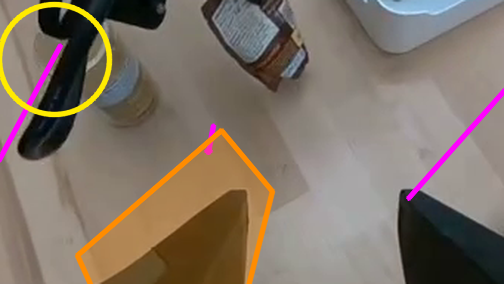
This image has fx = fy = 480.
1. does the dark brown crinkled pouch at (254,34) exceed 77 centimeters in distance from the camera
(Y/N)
N
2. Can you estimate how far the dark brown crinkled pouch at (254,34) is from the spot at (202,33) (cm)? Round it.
13
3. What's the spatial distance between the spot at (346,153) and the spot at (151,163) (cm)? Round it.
17
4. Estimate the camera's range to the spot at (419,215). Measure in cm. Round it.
9
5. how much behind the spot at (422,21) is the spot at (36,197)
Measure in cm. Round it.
7
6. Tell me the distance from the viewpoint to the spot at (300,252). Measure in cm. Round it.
39
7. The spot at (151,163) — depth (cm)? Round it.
43
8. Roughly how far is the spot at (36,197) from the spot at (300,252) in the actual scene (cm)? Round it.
24
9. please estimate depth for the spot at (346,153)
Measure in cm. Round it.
41
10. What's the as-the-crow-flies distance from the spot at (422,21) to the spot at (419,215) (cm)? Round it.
31
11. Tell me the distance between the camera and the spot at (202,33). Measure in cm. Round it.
46
